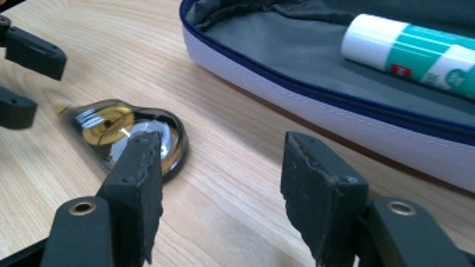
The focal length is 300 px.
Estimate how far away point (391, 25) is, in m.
0.159
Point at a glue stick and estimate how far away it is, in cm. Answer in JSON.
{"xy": [442, 59], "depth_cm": 14.2}
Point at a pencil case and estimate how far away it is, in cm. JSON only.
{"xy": [267, 18], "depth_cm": 22.6}
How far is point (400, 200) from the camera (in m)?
0.067
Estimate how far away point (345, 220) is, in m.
0.071
